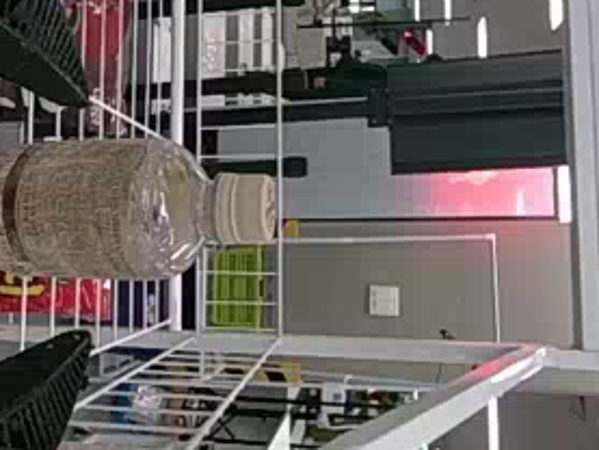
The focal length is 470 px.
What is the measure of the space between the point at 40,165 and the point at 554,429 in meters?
3.35

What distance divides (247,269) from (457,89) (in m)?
0.95

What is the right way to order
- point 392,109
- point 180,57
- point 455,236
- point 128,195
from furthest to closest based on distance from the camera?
point 455,236 → point 392,109 → point 180,57 → point 128,195

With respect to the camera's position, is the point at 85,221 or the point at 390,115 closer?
the point at 85,221

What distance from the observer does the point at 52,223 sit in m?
0.19

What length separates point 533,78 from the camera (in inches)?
51.48

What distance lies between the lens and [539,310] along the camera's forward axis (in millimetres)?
1970

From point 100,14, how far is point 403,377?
1.86 metres

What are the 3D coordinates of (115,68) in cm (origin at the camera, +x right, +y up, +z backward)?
(-18.5, 15.7, -45.6)

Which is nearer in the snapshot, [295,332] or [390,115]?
[390,115]

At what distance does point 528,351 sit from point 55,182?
0.35 meters

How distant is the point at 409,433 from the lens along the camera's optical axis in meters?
0.21

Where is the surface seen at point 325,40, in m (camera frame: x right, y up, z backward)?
(0.391, 2.895, -7.310)

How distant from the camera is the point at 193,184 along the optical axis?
20.1cm

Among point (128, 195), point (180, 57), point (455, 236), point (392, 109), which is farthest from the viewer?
point (455, 236)

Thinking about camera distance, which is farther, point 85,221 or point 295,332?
point 295,332

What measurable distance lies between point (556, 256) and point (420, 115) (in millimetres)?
1063

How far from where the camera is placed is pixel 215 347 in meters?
0.41

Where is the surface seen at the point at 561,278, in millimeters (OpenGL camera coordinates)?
(1063, -215, -1974)

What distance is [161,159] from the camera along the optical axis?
196mm

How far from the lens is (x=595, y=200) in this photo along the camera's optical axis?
38.5 cm

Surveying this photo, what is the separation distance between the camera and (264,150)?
86.79 inches

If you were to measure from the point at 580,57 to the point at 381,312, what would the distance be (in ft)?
5.56
